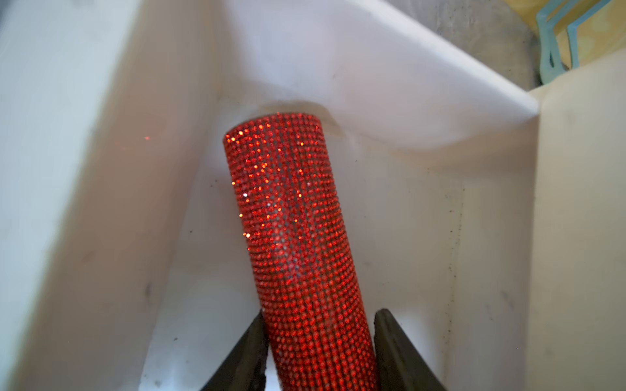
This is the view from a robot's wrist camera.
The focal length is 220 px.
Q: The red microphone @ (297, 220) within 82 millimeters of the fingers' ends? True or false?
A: True
